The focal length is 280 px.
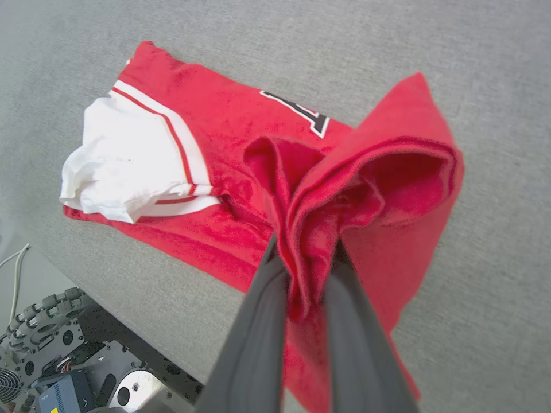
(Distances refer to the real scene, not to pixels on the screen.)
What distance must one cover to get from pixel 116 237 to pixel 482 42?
347 mm

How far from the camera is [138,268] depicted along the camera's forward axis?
0.844 ft

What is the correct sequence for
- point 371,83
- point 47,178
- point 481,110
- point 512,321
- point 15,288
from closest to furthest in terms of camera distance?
point 512,321
point 481,110
point 371,83
point 47,178
point 15,288

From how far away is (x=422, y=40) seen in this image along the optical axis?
20.7cm

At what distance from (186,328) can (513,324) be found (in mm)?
232

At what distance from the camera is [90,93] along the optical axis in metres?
0.317

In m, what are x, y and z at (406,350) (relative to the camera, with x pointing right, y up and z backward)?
(0.083, -0.092, -0.171)

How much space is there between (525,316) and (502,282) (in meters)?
0.023

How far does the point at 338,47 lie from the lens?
227 mm

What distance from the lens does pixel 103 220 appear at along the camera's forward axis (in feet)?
0.894

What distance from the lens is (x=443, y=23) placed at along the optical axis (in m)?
0.206

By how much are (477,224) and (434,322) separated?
6.8 centimetres

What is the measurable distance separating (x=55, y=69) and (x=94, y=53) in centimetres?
6.2

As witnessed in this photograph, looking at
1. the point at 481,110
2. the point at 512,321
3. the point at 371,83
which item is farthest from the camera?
the point at 371,83

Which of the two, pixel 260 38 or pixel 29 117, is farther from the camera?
pixel 29 117

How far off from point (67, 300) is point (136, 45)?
45.3cm

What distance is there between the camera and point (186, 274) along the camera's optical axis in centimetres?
23.7

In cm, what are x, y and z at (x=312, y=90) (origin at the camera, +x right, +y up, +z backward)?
(3.0, 9.4, -22.4)

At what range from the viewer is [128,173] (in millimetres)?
236

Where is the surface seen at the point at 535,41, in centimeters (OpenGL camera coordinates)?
(19.1, 12.3, -18.2)

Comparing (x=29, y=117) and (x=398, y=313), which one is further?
(x=29, y=117)

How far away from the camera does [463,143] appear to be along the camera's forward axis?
18.0 cm

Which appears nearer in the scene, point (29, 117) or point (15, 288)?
point (29, 117)
